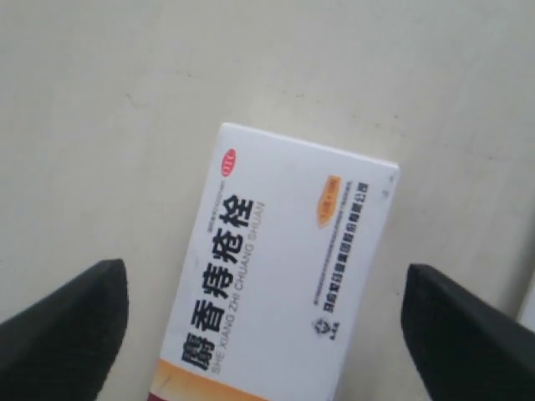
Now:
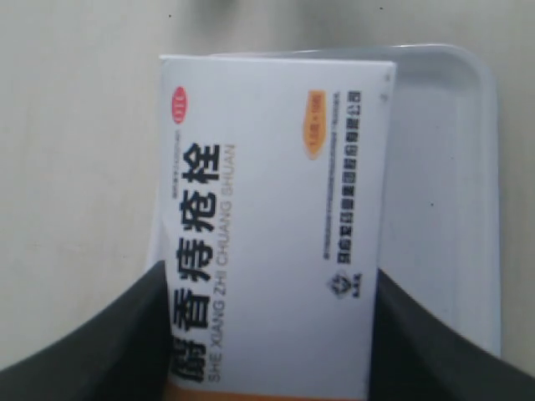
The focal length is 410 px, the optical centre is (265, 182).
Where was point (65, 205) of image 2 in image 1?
[354, 25]
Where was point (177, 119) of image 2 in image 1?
moved
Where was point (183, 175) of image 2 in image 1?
moved
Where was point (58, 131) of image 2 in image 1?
out of view
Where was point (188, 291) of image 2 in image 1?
moved
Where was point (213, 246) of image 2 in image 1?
moved
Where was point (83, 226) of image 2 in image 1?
[387, 74]
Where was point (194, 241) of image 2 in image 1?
moved
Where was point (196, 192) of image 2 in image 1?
moved
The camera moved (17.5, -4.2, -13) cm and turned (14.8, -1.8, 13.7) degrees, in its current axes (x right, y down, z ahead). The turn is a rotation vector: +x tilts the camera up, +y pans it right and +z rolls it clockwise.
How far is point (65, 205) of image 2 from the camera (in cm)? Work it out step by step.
Match in image 1: (354, 25)
Lens distortion: small
Corrected for the turn = (354, 25) rotated by (-14.8, 1.8, -13.7) degrees = (336, 120)
Parallax in x = 336 - 65 = 271 px
Pixels from centre = 336 - 265 = 71 px
Depth = (focal length * move right - pixels from centre * move ahead) / parallax = (410 * 17.5 - 71 * (-13)) / 271 = (7175 - (-923)) / 271 = 8098 / 271 = 29.9 cm
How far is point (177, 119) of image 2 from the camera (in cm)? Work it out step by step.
Match in image 1: it moved, so can't triangulate
Estimated depth: about 9.0 cm
